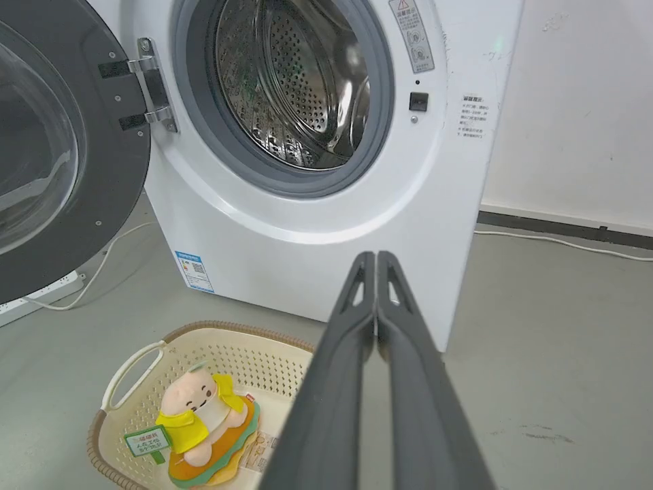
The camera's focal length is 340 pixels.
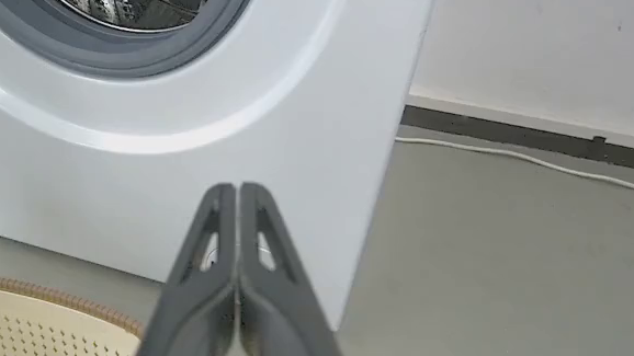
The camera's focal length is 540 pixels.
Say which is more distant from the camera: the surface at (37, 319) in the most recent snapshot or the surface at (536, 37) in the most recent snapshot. The surface at (536, 37) in the most recent snapshot.
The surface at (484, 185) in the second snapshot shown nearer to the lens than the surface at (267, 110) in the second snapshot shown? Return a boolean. False
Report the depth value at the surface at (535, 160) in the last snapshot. 1.044 meters.
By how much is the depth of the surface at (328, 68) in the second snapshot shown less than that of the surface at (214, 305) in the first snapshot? 0.370 meters.
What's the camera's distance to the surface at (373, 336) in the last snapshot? 0.711 meters.
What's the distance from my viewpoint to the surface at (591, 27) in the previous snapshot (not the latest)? 0.636 meters.
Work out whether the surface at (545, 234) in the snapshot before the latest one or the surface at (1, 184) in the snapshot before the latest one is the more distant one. The surface at (545, 234) in the snapshot before the latest one.
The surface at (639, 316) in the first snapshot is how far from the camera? 0.666 meters.
